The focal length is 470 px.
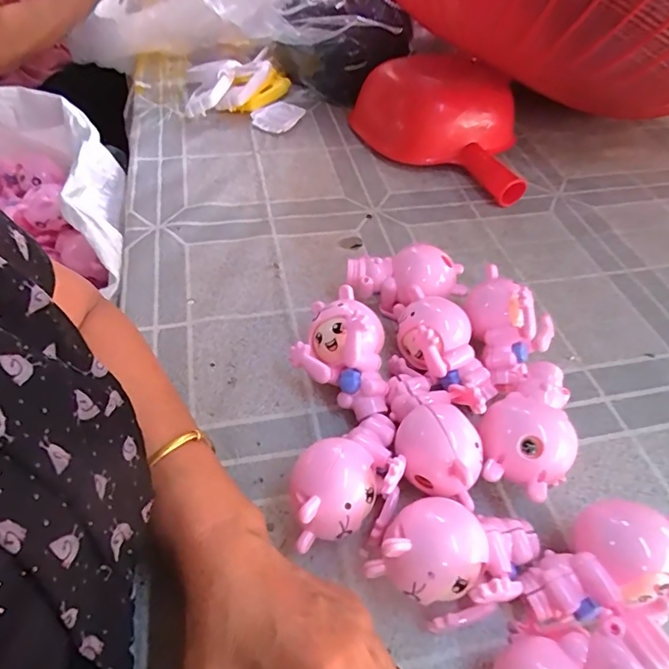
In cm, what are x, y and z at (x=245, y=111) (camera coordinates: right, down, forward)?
(-11.6, -29.0, 60.9)

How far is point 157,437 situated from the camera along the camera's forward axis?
265 mm

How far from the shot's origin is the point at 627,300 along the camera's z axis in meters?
0.435

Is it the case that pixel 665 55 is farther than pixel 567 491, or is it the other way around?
pixel 665 55

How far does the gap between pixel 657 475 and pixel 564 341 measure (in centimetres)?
11.9

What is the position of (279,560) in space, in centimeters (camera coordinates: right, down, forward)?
(-2.7, 11.1, 23.3)

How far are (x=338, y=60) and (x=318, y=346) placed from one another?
0.447 meters

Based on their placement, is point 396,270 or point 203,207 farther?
point 203,207

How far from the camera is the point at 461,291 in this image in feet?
1.284

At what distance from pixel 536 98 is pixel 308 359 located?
0.480 metres

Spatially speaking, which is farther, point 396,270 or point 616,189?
point 616,189

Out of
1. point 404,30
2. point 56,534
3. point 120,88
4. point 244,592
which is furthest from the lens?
point 120,88

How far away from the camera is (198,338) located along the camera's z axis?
392 mm

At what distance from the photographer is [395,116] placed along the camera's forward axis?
57.7cm

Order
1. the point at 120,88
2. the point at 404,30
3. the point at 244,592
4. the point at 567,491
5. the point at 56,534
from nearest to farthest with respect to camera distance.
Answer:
the point at 56,534, the point at 244,592, the point at 567,491, the point at 404,30, the point at 120,88

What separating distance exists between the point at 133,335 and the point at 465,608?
267 millimetres

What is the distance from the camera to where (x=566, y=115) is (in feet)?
1.943

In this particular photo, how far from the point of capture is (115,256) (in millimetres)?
437

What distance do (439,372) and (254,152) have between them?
0.379 m

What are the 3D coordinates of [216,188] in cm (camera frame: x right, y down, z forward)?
(-13.1, -16.2, 51.9)

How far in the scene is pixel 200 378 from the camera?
1.208 ft

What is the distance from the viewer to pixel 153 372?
308 millimetres

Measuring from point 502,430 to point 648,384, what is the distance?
160 mm
